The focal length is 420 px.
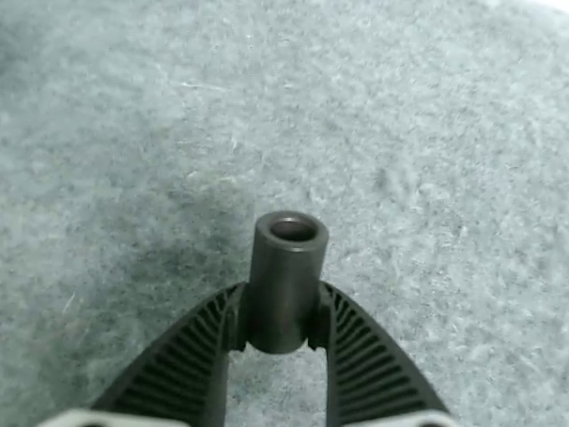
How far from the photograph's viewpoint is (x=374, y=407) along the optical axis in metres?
0.081

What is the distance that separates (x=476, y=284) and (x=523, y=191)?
0.074 m

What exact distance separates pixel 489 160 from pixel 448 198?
0.146 feet

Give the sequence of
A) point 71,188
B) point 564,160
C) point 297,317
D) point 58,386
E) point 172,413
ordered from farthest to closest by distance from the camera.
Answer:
point 564,160 > point 71,188 > point 58,386 > point 297,317 > point 172,413

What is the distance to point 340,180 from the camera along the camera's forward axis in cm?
23.5

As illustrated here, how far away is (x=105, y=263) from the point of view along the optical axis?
7.83 inches

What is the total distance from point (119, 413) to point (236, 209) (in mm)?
148

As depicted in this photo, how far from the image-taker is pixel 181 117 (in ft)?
0.811

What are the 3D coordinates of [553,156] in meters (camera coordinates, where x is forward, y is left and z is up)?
(0.262, -0.170, 0.036)

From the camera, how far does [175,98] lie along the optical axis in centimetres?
25.4

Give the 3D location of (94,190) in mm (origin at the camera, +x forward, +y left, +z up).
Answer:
(218, 95, 12)

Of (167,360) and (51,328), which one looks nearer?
(167,360)

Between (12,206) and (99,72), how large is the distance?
9.7 centimetres

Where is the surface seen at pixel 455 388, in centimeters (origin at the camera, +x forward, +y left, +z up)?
(18.4, -7.5, -7.7)

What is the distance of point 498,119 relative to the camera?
0.273 m

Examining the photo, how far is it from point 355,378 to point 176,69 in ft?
0.759

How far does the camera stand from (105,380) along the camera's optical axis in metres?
0.174

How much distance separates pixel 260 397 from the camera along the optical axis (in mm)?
176

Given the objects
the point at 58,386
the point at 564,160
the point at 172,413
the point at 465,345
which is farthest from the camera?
the point at 564,160

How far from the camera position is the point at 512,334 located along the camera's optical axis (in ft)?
0.654

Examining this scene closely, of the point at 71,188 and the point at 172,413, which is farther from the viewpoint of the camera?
the point at 71,188

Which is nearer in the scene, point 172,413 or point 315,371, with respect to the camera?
point 172,413

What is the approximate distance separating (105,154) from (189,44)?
0.324ft
